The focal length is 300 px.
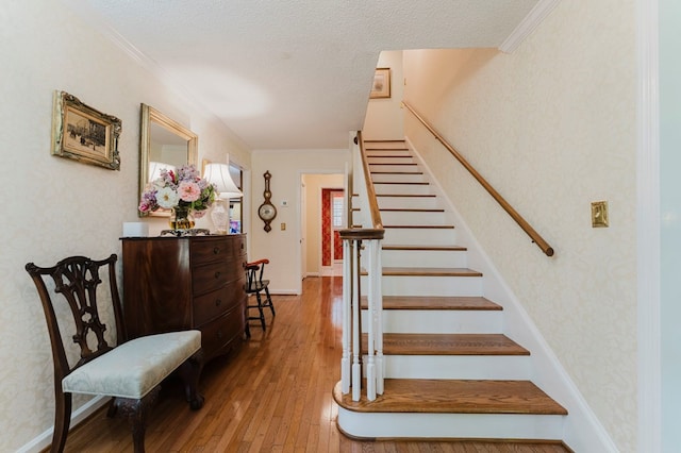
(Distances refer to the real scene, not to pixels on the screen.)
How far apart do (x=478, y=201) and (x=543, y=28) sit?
3.95 feet

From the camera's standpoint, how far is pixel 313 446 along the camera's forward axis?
1533 millimetres

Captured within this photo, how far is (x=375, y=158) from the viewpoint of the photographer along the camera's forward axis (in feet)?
14.7

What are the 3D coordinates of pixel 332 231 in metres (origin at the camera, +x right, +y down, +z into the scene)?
(-0.21, 0.12, 7.75)

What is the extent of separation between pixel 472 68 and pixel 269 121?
225cm

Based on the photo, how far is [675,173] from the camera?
105 cm

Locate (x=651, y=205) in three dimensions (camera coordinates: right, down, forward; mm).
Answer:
(1160, -77, 1114)

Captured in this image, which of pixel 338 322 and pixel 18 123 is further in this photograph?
pixel 338 322

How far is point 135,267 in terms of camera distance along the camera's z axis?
193cm

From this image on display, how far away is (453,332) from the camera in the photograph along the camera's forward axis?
6.81 feet

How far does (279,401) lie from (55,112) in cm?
208

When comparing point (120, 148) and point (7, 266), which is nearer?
point (7, 266)

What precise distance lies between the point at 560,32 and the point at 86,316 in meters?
3.13

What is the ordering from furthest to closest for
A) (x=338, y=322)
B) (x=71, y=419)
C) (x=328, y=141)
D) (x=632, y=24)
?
(x=328, y=141)
(x=338, y=322)
(x=71, y=419)
(x=632, y=24)

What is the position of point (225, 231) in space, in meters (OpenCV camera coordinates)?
(-1.33, 0.06, 3.45)

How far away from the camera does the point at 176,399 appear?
6.48ft

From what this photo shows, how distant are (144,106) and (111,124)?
14.5 inches

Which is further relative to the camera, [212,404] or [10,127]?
[212,404]

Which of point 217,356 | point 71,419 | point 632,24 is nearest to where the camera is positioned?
point 632,24

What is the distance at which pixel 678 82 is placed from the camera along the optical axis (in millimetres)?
1026

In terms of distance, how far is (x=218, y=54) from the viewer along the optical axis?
7.09 feet

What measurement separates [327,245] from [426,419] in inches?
241

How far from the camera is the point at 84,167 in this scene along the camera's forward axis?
175cm
